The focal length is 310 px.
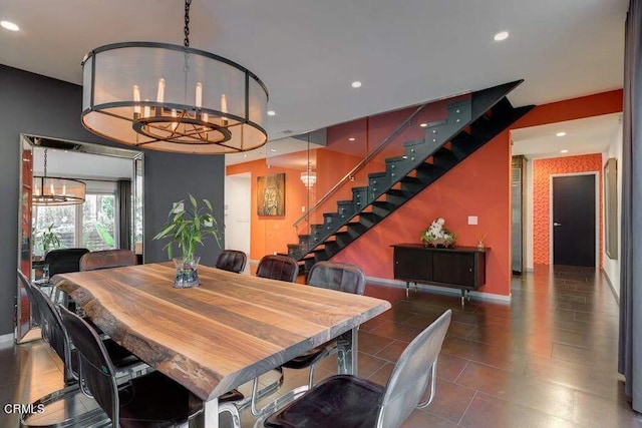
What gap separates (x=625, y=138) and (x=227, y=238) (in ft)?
27.9

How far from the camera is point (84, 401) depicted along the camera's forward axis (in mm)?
2184

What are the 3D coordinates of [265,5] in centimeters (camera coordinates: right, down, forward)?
(-40, -152, 227)

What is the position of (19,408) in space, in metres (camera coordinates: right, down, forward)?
(-1.97, 1.27, 2.05)

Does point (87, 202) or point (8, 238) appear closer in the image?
point (8, 238)

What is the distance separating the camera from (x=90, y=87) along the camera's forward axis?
1.61m

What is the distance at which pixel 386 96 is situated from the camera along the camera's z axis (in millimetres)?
4035

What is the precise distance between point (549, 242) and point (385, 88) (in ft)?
21.5

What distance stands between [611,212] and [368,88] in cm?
420

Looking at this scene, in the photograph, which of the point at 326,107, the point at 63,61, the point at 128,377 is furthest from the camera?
the point at 326,107

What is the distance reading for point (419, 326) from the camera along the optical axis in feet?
11.7

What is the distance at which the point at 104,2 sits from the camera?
2225 mm

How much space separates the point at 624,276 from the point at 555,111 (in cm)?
295

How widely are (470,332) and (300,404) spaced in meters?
2.75

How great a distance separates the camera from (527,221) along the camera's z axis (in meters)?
7.06

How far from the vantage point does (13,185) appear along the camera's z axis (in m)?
3.16

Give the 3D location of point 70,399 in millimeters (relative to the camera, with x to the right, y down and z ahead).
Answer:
(-1749, 1297, 2188)

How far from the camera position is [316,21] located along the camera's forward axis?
2475 millimetres

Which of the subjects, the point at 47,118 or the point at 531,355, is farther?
the point at 47,118

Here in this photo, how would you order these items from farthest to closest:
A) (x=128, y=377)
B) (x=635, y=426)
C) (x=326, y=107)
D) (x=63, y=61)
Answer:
(x=326, y=107) → (x=63, y=61) → (x=128, y=377) → (x=635, y=426)

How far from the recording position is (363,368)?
257 centimetres

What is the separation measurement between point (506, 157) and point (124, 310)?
4.89 metres
